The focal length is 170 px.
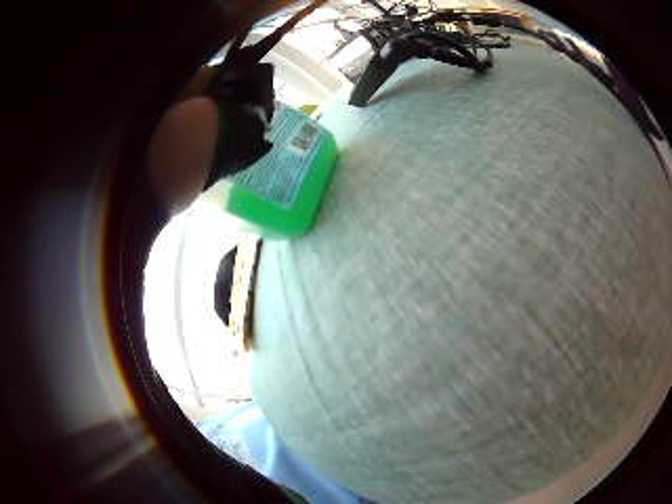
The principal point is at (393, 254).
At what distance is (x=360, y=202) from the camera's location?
0.074 metres

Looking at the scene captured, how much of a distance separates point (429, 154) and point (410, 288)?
0.050m

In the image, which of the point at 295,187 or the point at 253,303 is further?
the point at 253,303

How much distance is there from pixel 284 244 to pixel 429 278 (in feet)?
0.405

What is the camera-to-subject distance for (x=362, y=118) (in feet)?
0.372

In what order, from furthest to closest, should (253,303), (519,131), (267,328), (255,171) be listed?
(253,303) → (267,328) → (255,171) → (519,131)

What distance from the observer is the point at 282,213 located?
7.8 centimetres

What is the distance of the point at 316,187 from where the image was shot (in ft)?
0.305

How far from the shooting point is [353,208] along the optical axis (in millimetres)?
76

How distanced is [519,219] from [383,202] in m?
0.048

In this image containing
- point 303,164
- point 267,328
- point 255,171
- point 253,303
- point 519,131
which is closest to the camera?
point 519,131

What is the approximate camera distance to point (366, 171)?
7.9cm

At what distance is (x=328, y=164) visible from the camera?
0.325 feet

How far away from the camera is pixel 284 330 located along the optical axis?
0.306 feet

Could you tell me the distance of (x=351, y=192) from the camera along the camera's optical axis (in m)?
0.081

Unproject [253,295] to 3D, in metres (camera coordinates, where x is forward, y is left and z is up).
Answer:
(0.159, 0.171, -0.050)

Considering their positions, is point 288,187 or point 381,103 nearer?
point 288,187

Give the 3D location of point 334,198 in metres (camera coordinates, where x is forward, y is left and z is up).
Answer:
(0.089, 0.033, 0.031)

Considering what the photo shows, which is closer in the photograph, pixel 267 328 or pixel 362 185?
pixel 362 185

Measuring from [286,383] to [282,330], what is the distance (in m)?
0.041

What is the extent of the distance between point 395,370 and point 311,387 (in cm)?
6.1

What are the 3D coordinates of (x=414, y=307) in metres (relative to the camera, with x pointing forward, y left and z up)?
(0.047, -0.006, -0.015)

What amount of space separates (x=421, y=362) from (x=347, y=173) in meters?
0.098
